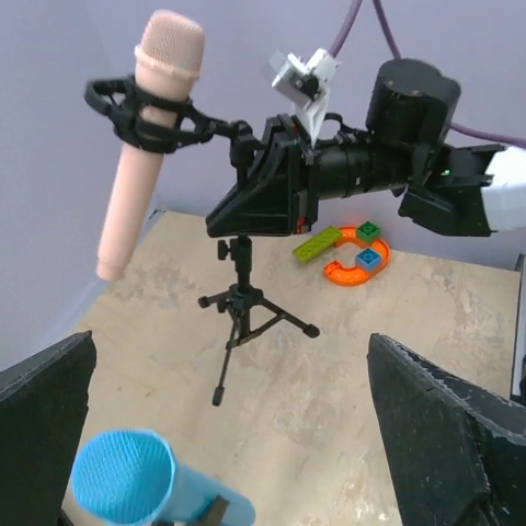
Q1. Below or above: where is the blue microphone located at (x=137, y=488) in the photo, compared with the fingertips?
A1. Below.

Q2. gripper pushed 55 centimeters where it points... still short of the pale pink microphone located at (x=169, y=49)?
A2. No.

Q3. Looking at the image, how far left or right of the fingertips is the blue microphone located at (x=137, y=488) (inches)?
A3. Left: 1.9 inches.

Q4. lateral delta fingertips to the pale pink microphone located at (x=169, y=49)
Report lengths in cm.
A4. Left: 5.2 centimeters.

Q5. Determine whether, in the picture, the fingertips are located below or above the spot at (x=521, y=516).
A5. Above.

